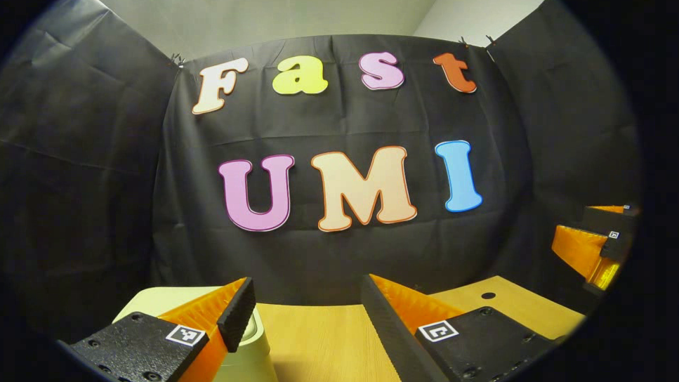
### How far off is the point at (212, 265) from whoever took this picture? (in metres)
About 0.726 metres.

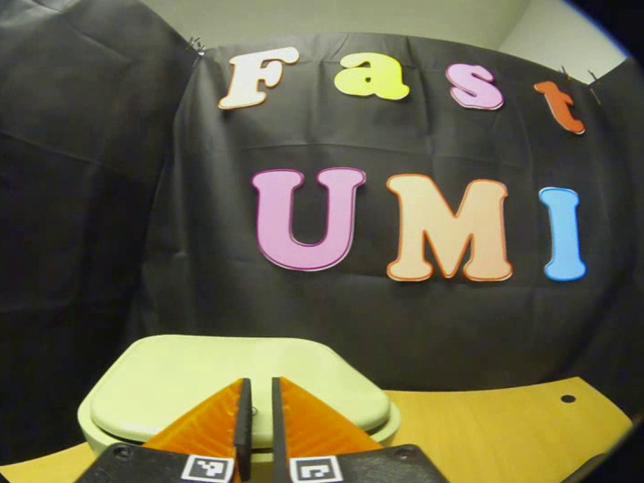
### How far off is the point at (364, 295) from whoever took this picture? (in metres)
About 0.698 metres.

